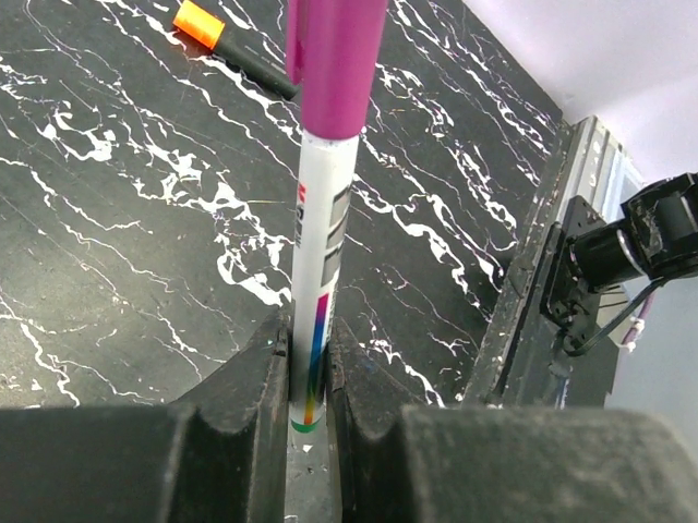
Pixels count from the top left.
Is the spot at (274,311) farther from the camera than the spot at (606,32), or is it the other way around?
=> That would be the spot at (606,32).
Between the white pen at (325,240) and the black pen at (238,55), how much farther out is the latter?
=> by 0.264 m
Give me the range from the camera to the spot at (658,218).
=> Around 0.448 m.
